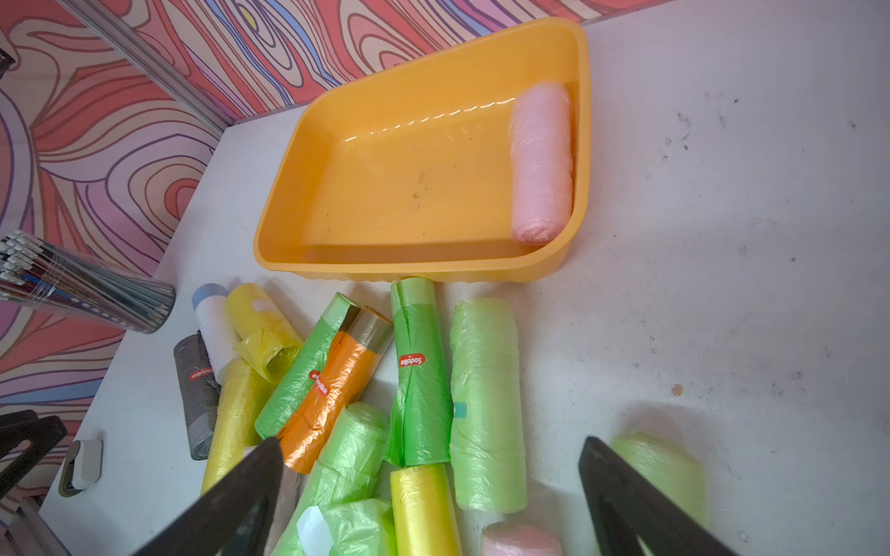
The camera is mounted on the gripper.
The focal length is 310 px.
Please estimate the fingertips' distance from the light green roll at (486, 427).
~13.8 centimeters.
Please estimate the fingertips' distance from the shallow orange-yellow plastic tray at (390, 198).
~34.2 centimeters.
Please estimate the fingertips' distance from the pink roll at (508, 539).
~14.6 centimeters.
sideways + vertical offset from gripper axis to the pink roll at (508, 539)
Right 4.8 centimeters / down 13.2 centimeters.
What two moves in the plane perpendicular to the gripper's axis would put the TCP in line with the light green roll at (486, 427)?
Right 3.9 centimeters / down 9.7 centimeters.
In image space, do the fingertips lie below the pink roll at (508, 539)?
No.
